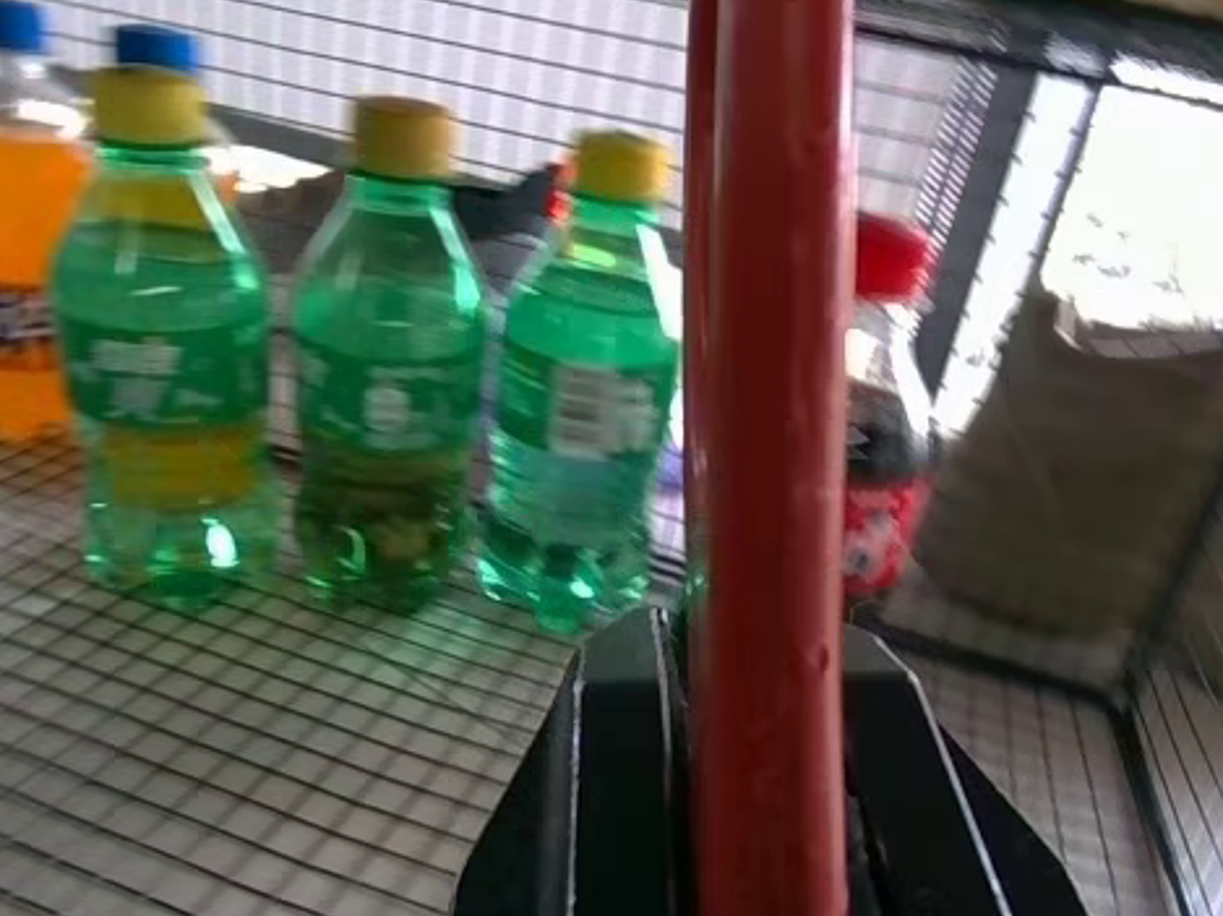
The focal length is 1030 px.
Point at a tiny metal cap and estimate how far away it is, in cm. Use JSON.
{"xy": [402, 139], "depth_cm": 28.7}
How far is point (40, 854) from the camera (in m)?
0.236
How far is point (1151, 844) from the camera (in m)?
0.304
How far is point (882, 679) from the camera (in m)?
0.077
